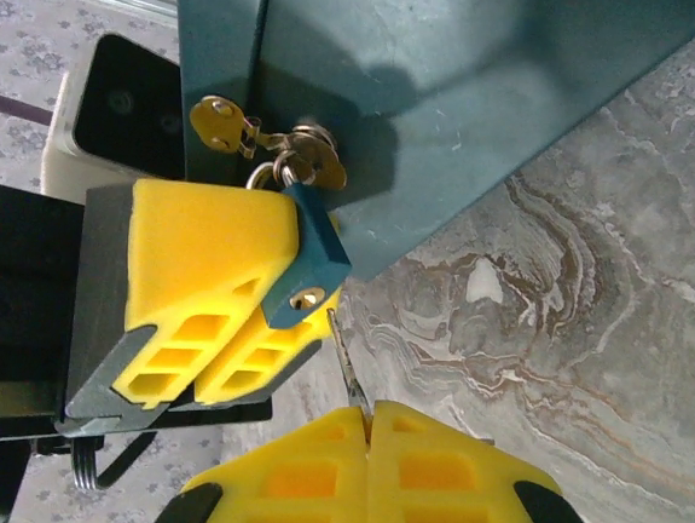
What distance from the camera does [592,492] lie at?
130 millimetres

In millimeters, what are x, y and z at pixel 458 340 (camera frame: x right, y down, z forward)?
(46, 32, 193)

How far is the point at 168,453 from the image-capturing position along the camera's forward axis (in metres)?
0.683

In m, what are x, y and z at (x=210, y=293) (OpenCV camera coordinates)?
(-0.028, 0.007, 0.099)

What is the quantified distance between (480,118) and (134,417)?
0.115 metres

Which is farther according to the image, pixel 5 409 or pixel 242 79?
pixel 5 409

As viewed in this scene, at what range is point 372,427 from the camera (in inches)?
3.17

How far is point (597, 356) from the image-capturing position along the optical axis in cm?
13.3

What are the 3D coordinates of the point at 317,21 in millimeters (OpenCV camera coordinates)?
(-5, -41, 81)

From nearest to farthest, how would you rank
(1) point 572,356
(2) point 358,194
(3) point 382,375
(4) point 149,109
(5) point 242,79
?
1. (5) point 242,79
2. (2) point 358,194
3. (1) point 572,356
4. (4) point 149,109
5. (3) point 382,375

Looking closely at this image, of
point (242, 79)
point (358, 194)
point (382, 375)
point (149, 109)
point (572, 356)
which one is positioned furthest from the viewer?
point (382, 375)

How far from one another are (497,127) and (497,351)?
0.340 feet

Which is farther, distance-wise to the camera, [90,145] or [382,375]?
[382,375]

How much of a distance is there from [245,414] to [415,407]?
8.4 centimetres

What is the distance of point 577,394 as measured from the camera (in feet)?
0.453

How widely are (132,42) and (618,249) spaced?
0.168 meters

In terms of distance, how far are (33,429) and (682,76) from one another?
0.199m

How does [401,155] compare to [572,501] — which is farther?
[572,501]

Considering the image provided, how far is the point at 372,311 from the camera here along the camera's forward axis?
0.886ft

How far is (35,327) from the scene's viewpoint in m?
0.133

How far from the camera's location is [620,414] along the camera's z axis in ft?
0.409

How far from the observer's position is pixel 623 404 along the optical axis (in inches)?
4.89

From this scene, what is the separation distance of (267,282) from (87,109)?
97 mm
